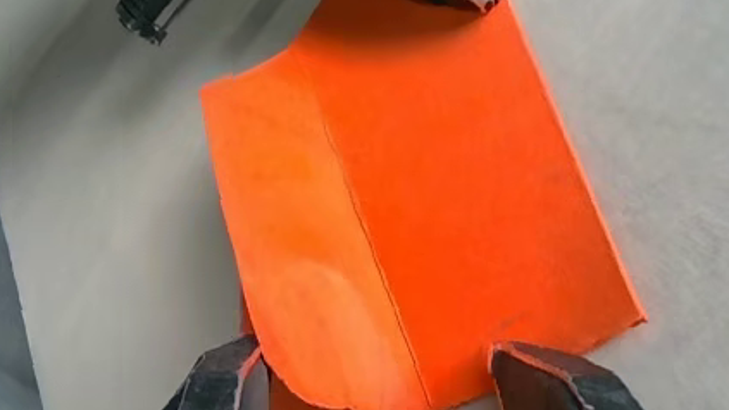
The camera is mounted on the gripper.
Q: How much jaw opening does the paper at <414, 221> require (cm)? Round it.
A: 6 centimeters
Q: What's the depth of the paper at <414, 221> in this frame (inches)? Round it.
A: 5 inches
